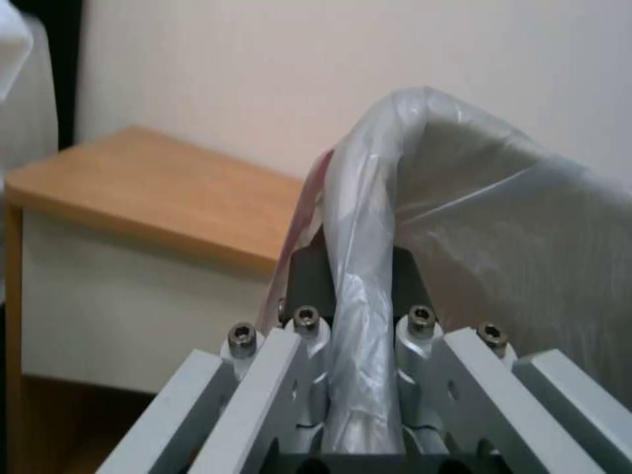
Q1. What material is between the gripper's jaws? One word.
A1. Plastic

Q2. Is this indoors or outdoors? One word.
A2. Indoors

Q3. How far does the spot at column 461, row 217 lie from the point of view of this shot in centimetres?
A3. 14.2 centimeters

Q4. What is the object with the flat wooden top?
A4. It is a low piece of furniture with a pale front, like a nightstand or cabinet.

